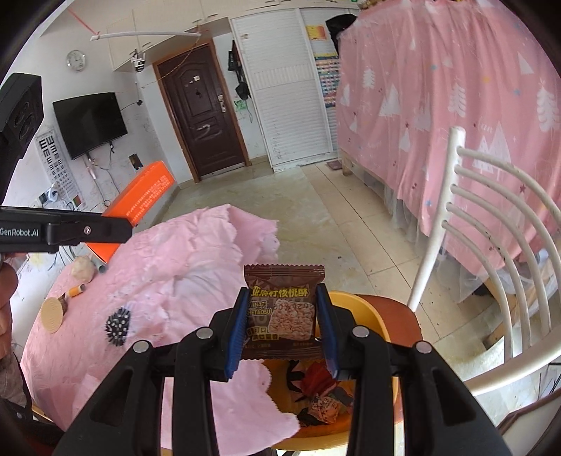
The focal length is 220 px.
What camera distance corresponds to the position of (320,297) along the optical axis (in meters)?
0.10

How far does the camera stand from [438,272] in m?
0.91

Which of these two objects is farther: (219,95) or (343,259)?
(219,95)

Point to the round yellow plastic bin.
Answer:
[372, 305]

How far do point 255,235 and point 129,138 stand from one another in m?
2.46

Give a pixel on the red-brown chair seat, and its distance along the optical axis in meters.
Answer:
(396, 316), 0.442 meters

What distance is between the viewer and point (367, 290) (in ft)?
3.34

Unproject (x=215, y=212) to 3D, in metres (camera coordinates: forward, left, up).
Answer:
(0.349, 0.111, 0.045)

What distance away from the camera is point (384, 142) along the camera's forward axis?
3.962 feet

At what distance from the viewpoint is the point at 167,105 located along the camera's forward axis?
2.25 m

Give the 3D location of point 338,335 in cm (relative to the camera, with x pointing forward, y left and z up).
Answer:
(7.7, -2.3, -3.7)

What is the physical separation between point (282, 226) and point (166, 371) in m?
1.57

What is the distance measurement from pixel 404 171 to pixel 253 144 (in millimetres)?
2320

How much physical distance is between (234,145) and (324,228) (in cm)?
208.1

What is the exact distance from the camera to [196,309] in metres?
0.20

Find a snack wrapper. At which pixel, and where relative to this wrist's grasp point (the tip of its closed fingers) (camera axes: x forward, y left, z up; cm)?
(283,309), offset (-2.2, 0.0, 0.1)

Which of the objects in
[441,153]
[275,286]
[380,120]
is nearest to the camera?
[275,286]

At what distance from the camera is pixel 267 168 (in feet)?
8.89

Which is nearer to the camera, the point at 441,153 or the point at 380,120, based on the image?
the point at 441,153

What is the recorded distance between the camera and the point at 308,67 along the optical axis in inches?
71.24
